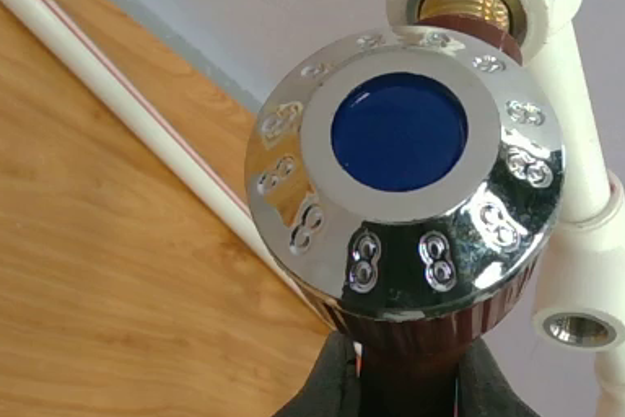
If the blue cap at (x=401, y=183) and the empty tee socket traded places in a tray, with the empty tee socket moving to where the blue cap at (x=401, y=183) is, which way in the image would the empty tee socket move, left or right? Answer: Left
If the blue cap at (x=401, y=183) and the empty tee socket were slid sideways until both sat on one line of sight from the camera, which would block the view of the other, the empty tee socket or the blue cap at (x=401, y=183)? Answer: The blue cap
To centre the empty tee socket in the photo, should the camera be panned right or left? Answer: Right
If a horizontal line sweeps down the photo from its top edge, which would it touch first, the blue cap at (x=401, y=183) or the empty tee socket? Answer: The blue cap
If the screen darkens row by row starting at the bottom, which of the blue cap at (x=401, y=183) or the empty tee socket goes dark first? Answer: The empty tee socket
